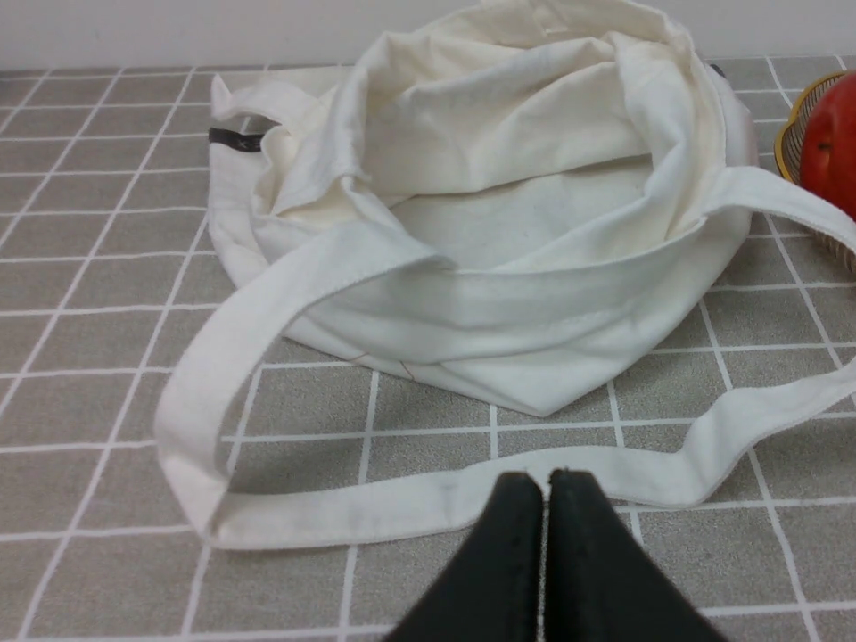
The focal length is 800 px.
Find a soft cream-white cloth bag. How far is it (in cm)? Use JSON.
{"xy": [479, 221], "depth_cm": 40.6}
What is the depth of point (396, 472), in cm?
29.2
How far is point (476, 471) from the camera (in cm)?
29.0
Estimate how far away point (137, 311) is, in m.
0.359
